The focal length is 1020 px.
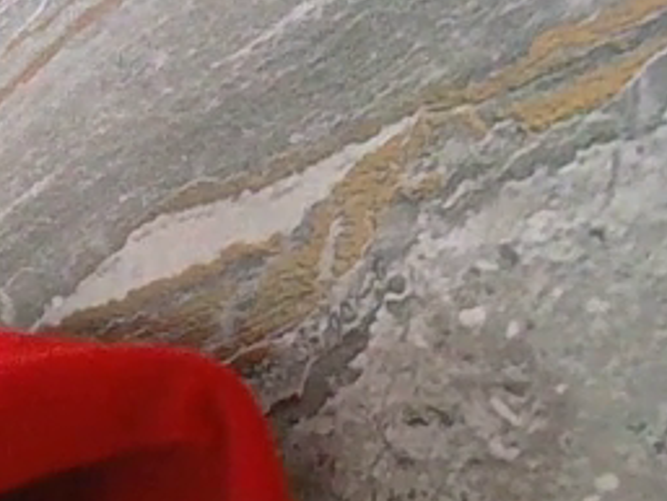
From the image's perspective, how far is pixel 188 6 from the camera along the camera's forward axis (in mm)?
108

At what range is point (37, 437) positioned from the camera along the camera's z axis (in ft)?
0.281

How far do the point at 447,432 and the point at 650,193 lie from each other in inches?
1.01

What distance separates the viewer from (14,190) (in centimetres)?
12.8

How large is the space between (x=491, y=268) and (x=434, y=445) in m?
0.016

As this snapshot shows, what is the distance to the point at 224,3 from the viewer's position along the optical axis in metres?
0.104

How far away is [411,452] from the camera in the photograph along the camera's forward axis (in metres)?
0.089

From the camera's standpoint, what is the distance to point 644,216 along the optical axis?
0.077m

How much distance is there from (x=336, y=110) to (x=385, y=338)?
2.2 cm

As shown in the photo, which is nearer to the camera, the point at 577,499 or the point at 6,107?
the point at 577,499

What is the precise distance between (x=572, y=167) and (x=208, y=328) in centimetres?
4.3

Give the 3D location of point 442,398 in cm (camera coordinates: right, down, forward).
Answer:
(0.9, 1.3, 8.8)

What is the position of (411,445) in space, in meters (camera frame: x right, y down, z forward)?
(0.007, 0.017, 0.089)

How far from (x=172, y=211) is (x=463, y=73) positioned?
3.7 centimetres

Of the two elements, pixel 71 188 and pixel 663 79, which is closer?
pixel 663 79

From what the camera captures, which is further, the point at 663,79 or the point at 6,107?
the point at 6,107

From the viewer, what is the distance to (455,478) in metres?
0.087

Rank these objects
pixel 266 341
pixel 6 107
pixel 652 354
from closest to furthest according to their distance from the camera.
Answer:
pixel 652 354 → pixel 266 341 → pixel 6 107

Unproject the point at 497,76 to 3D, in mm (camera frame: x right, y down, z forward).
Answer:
(13, -14, 85)

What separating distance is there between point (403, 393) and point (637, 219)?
2.5 centimetres

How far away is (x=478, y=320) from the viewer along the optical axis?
0.281 ft

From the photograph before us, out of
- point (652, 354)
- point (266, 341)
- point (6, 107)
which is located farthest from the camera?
point (6, 107)

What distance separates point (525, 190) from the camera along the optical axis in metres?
0.083
